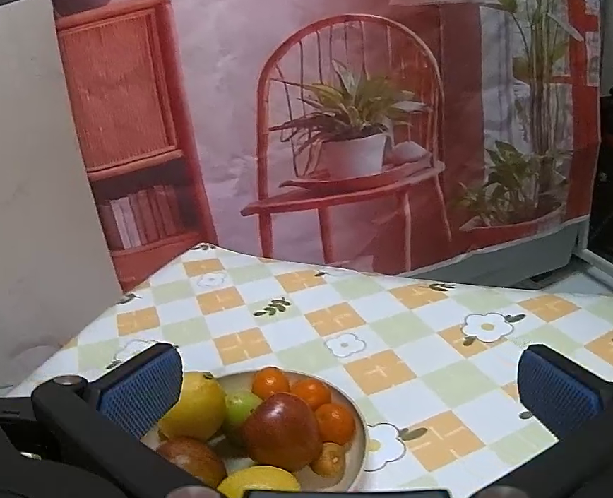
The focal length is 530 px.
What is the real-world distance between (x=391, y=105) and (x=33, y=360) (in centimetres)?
116.4

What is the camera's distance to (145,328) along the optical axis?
0.625 meters

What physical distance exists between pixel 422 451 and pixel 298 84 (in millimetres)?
742

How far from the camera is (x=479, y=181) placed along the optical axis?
118.6cm

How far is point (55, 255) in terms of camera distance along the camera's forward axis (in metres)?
1.240

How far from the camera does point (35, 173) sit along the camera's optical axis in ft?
3.769

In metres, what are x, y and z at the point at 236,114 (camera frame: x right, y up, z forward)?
(-0.132, 0.248, 0.951)

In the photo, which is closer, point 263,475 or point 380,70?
point 263,475

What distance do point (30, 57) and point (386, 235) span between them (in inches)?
36.25

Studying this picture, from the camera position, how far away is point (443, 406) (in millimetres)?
449

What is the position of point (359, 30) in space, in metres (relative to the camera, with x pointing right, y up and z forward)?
(0.099, 0.421, 0.956)

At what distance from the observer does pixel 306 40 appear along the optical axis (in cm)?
93.5

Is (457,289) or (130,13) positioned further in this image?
(130,13)

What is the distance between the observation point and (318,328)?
1.932 ft

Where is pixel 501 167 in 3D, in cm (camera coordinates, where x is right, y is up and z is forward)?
(46.2, 19.3, 118.8)

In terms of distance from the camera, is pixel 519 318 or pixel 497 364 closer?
pixel 497 364

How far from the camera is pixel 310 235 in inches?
43.33

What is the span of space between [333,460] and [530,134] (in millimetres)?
1047

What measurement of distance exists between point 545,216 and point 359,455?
1.101m

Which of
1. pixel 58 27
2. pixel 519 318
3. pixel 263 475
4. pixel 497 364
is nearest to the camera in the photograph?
pixel 263 475

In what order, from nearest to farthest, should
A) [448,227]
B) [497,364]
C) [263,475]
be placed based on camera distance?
[263,475] → [497,364] → [448,227]

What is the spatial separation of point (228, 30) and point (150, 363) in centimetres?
87.3

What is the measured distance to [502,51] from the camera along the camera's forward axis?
106.9 centimetres
